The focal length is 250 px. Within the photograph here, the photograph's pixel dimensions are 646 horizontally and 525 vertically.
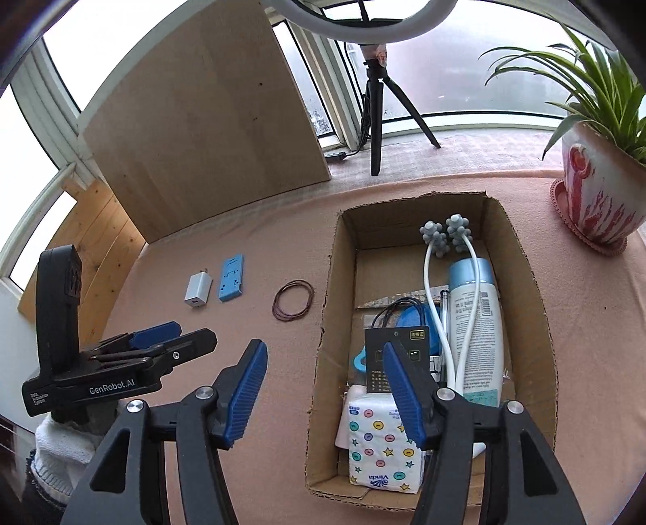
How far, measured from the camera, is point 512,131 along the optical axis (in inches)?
13.28

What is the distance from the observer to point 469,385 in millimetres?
148

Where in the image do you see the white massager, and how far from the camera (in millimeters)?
(461,232), 201 millimeters

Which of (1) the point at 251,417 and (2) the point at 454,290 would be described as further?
(1) the point at 251,417

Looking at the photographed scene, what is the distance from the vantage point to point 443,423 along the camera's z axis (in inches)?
2.40

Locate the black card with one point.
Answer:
(378, 357)

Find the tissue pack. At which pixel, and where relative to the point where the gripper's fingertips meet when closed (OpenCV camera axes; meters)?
[384,448], offset (0.038, 0.074, 0.003)

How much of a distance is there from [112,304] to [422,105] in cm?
87.2

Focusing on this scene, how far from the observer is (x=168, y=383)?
11.17 inches

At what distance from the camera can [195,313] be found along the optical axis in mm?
338

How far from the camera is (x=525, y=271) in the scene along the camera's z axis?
15.0 cm

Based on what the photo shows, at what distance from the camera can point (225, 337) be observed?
0.963 ft

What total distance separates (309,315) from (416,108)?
465 millimetres

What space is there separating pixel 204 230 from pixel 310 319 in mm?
346

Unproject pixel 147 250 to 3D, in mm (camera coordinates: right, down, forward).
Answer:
(-481, -80, 552)

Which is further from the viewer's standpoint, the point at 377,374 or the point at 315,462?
the point at 377,374

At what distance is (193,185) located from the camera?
0.437 meters

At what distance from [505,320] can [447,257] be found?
92 mm

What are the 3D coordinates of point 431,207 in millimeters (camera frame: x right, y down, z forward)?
(108, -73, 228)

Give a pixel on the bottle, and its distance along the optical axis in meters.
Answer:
[477, 327], 0.166 meters

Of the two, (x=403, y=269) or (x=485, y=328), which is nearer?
(x=485, y=328)
